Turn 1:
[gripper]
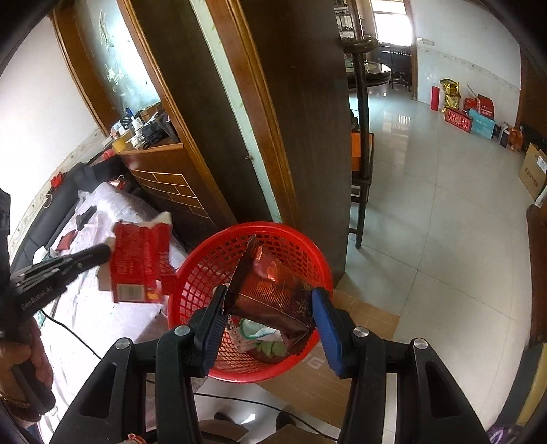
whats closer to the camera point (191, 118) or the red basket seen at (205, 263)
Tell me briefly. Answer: The red basket seen at (205, 263), by the look of it.
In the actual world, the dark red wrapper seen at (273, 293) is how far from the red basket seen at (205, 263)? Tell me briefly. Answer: Close to 218 mm.
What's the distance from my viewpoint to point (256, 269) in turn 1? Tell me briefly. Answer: It's 114 mm away.
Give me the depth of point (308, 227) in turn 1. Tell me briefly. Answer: I'd estimate 444 mm.
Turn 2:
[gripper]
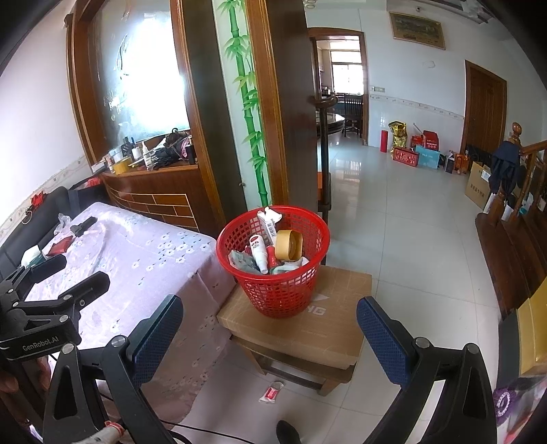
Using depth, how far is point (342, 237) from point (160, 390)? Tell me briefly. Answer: Estimated: 1478 mm.
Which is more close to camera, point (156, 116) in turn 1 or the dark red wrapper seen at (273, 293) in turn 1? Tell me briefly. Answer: Going with the dark red wrapper seen at (273, 293) in turn 1.
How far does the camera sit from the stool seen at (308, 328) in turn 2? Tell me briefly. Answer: I'd say 412 mm.
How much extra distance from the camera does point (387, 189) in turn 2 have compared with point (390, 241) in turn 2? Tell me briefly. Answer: Something like 616 mm.
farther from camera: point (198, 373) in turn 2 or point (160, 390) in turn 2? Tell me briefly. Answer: I think point (198, 373) in turn 2.
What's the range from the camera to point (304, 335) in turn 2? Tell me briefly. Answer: The camera is 402 mm from point (304, 335) in turn 2.
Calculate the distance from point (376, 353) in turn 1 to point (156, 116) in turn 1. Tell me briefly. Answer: It comes to 778 mm.
